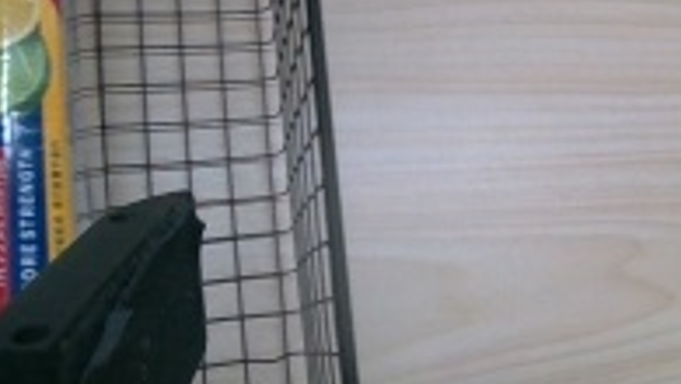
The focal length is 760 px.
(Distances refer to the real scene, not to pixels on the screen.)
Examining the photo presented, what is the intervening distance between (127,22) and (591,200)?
6.89 inches

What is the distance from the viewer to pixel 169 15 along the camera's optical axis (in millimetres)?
258

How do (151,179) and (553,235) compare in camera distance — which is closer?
(151,179)

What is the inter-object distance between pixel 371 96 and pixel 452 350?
0.304 feet

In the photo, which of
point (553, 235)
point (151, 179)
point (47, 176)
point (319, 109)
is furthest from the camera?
point (553, 235)

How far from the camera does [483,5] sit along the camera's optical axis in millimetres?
283

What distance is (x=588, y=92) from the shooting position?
0.285m

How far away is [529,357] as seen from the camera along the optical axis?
260 mm

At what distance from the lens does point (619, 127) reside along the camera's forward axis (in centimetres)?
28.5

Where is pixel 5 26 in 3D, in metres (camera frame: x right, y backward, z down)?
(-0.070, -0.165, -0.035)

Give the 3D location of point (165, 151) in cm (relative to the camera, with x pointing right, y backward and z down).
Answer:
(-5.6, -25.0, -1.3)

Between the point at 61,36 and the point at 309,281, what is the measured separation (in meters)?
0.097

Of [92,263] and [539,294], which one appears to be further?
[539,294]

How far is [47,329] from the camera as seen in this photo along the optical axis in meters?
0.069

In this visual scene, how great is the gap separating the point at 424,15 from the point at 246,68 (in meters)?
0.069

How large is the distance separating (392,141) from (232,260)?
0.069 metres

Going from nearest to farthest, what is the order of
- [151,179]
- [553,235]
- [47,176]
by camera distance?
1. [47,176]
2. [151,179]
3. [553,235]

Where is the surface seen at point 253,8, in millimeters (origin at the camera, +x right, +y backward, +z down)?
(-30, -265, -63)

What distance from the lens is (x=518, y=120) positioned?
277 millimetres

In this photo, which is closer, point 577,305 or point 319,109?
point 319,109

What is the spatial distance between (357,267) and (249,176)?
1.85 inches

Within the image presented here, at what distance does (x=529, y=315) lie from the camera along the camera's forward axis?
0.862ft

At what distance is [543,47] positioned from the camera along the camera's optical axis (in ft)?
0.935
